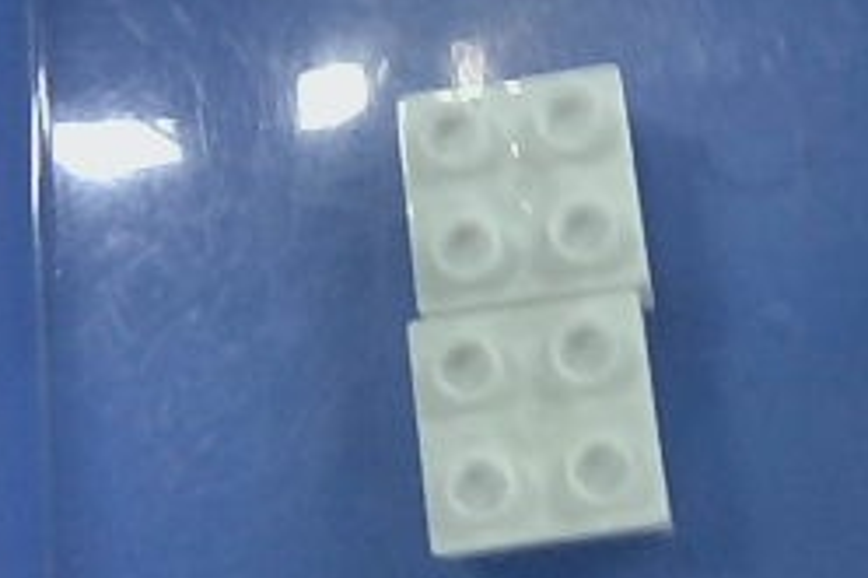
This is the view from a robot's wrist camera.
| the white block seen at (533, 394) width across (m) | 0.031 |
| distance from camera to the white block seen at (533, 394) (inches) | 8.5 |
